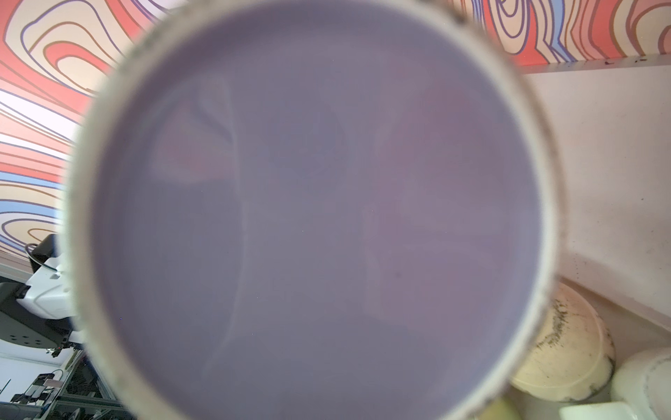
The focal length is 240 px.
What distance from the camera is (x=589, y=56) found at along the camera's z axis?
1.274 feet

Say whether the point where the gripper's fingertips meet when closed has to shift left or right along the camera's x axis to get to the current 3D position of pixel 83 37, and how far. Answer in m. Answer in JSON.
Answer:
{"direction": "left", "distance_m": 0.457}

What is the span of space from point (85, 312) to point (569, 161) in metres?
0.484

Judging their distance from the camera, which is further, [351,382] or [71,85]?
[71,85]

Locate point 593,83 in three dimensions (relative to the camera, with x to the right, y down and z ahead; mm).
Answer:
(408, -176, 351)

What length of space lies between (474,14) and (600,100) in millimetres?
280

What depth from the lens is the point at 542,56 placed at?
1.436ft

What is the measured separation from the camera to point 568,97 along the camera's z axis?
0.364m

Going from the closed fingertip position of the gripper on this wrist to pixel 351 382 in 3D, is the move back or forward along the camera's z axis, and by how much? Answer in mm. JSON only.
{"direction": "back", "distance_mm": 39}

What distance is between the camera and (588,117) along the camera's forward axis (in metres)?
0.332

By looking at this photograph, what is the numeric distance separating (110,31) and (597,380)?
0.818 metres

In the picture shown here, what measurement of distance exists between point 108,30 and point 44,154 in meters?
0.279

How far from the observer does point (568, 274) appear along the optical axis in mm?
263

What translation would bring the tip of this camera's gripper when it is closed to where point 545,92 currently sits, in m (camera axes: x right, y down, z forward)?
(0.381, -0.235, 0.302)

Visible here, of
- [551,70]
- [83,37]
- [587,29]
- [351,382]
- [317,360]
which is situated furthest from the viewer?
[83,37]

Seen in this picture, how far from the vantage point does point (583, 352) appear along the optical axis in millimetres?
177

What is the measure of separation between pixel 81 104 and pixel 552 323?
80.0 cm

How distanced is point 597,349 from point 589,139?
0.913 ft

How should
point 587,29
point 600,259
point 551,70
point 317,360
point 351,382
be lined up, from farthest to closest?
1. point 551,70
2. point 587,29
3. point 600,259
4. point 317,360
5. point 351,382

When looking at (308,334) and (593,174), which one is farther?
(593,174)

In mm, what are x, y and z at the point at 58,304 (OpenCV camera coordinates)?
(-288, 98, 256)

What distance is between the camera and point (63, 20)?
0.433 meters

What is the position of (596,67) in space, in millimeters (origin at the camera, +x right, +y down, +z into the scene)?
(432, -208, 369)

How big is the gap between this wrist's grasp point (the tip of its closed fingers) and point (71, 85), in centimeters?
68.7

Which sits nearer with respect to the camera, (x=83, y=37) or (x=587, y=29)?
(x=587, y=29)

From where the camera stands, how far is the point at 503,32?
45.8cm

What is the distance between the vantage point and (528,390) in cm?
20.0
